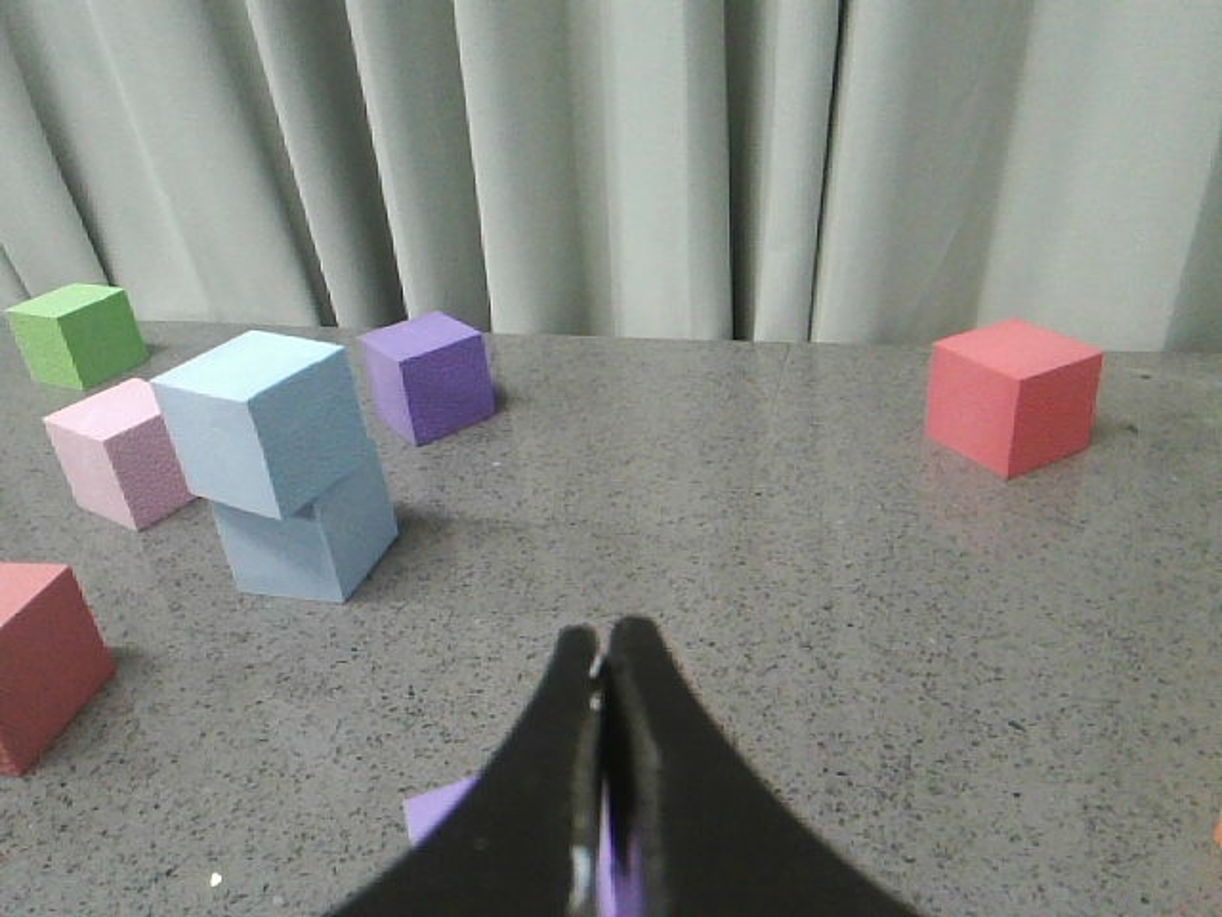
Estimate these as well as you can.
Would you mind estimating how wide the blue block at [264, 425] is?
roughly 83 mm

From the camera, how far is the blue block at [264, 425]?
That's 402 mm.

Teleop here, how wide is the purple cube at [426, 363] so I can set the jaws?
roughly 82 mm

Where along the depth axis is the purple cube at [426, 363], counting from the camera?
Depth: 581 mm.

